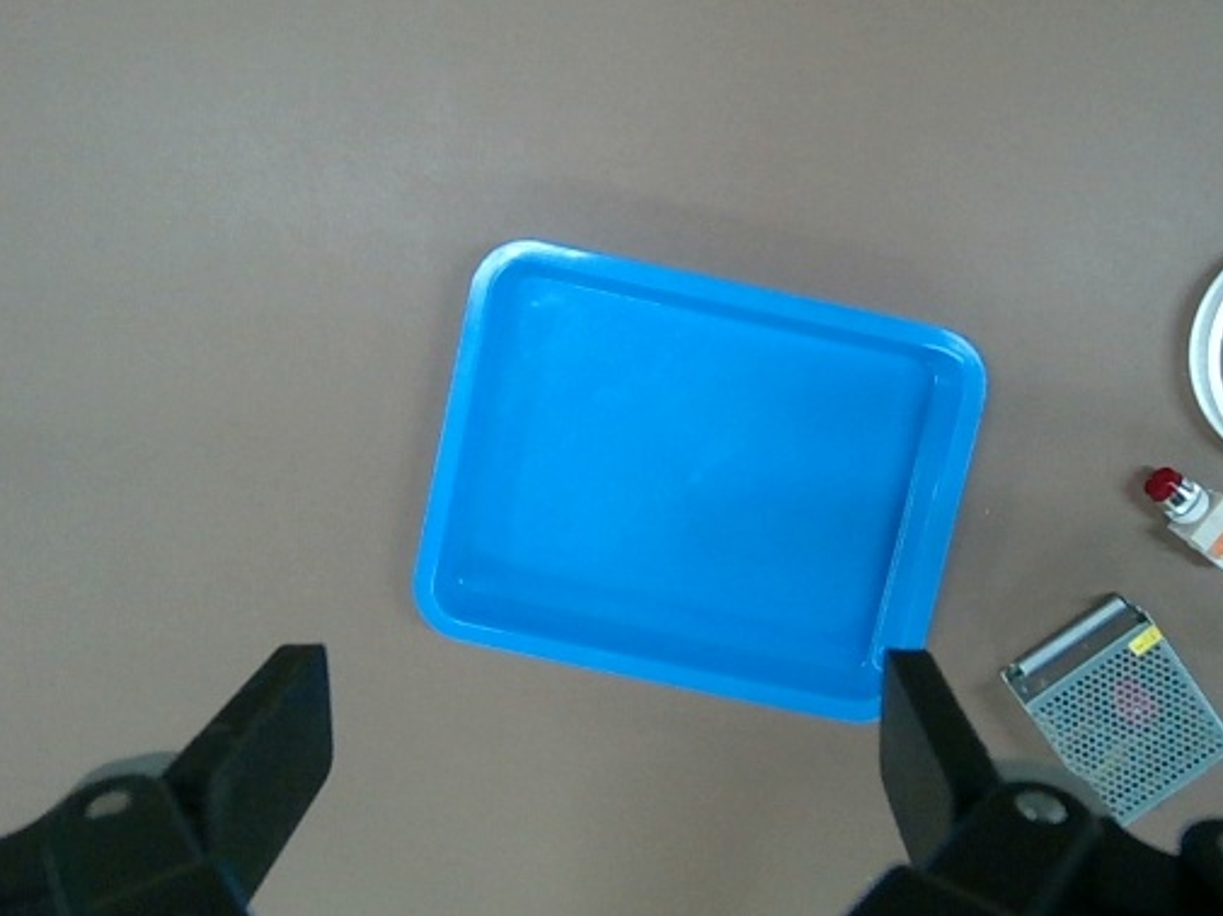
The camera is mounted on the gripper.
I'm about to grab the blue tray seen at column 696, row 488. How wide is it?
I'd estimate 33.3 centimetres.
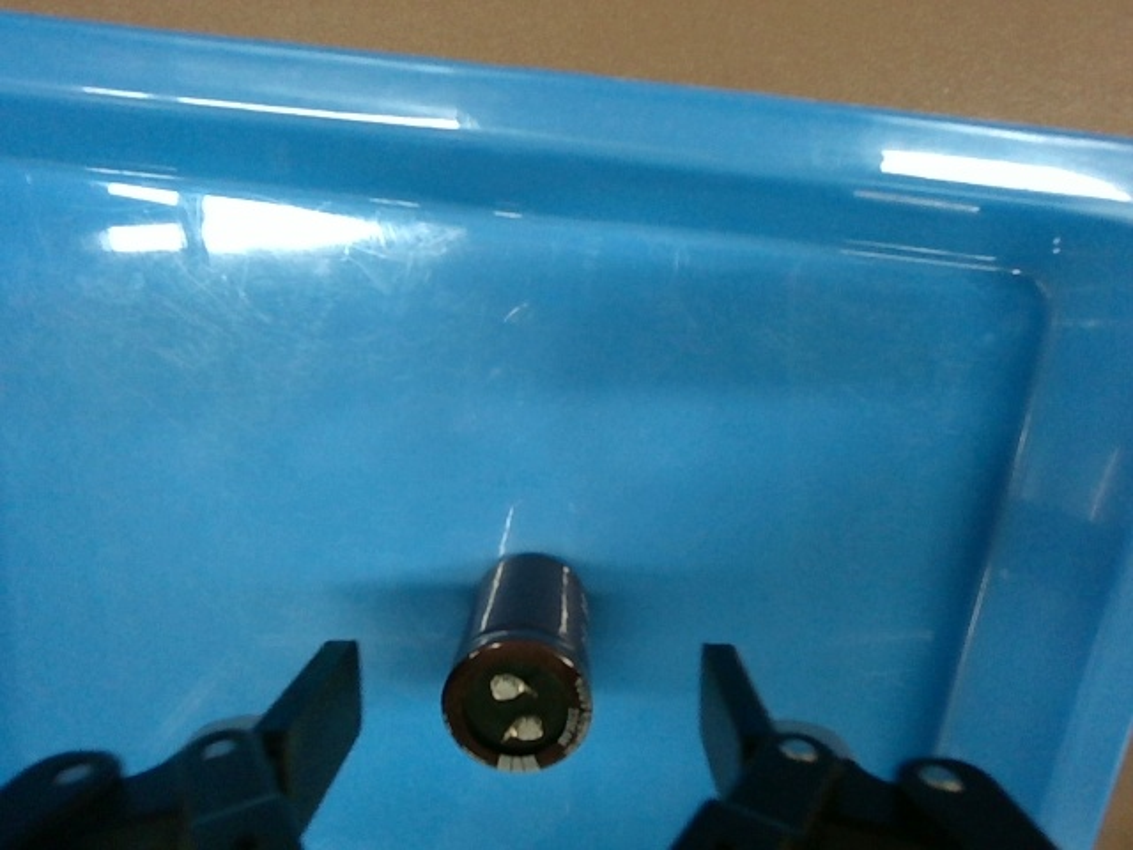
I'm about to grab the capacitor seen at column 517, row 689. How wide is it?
I'd estimate 2.6 centimetres.
